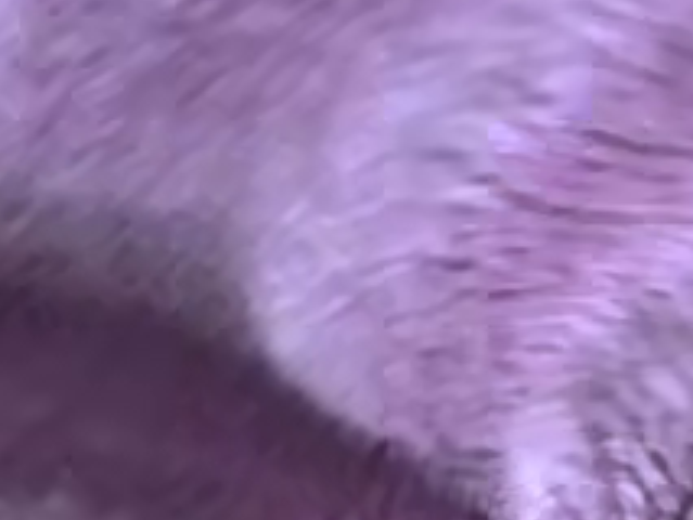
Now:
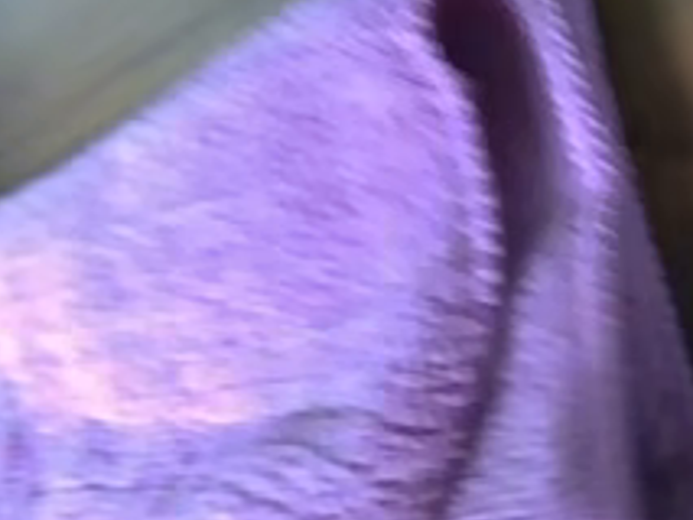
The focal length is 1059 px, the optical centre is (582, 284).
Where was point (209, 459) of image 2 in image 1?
out of view
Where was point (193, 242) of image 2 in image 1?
out of view
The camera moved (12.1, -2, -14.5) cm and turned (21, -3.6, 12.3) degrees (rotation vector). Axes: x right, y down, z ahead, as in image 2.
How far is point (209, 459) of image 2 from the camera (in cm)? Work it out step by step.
Match in image 1: out of view, so can't triangulate
Estimated depth: about 17.3 cm
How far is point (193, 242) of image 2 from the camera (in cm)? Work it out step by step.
Match in image 1: out of view, so can't triangulate
Estimated depth: about 16.6 cm
